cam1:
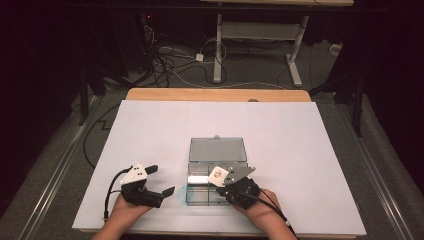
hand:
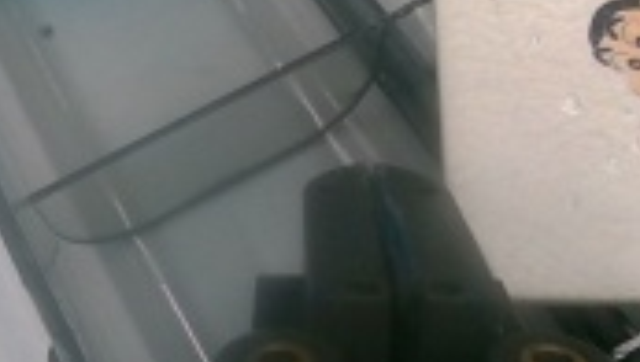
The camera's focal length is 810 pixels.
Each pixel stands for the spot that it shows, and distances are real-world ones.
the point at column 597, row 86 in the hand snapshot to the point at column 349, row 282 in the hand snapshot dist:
2.1 inches
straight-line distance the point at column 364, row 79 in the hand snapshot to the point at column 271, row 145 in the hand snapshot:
0.8 inches
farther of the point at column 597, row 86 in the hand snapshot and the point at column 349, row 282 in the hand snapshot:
the point at column 597, row 86 in the hand snapshot
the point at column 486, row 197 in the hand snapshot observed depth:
3.8 inches
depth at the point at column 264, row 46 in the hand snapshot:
5.9 inches
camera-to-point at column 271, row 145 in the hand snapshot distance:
5.5 inches
